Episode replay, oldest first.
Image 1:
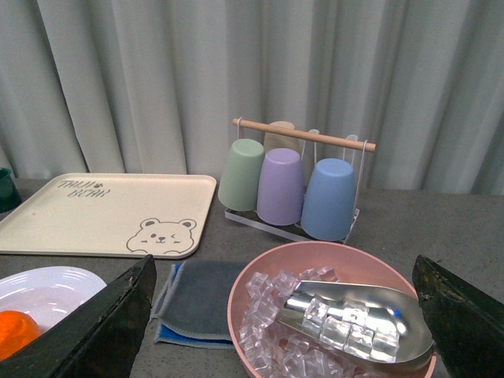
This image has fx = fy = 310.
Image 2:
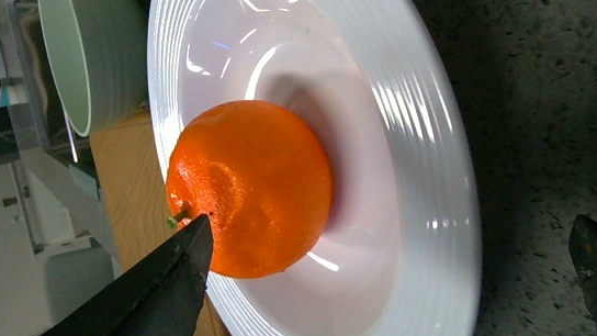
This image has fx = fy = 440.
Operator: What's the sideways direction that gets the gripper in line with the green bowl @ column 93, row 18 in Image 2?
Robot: left
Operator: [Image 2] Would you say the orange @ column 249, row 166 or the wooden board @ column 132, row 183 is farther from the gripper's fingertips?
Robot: wooden board
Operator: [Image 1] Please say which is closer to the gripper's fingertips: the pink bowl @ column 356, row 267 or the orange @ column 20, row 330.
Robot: pink bowl
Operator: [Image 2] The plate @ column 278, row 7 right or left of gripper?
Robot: left
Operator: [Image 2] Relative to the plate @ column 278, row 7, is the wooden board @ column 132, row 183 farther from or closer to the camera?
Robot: farther
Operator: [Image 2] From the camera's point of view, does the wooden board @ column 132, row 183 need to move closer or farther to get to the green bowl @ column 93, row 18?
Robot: closer
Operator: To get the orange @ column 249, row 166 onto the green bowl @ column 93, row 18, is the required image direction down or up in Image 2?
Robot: up
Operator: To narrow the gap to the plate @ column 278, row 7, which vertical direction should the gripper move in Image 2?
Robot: up
